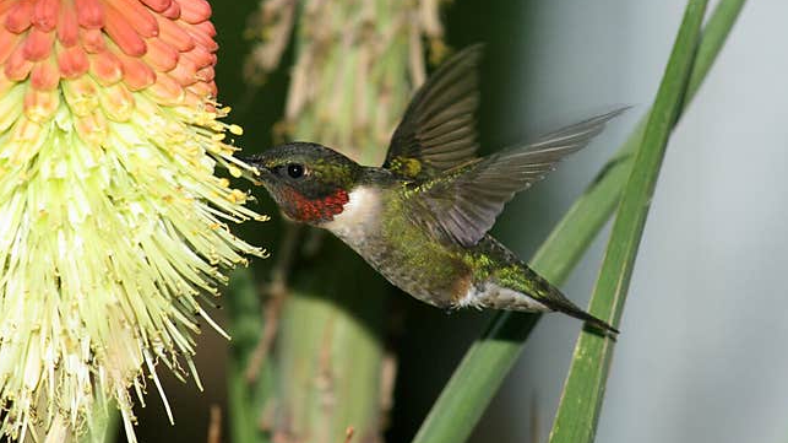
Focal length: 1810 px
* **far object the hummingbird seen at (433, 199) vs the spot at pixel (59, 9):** the hummingbird seen at (433, 199)
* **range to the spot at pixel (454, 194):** 0.33 meters
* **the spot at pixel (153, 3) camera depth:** 0.27 meters
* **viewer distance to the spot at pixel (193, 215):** 0.27 meters
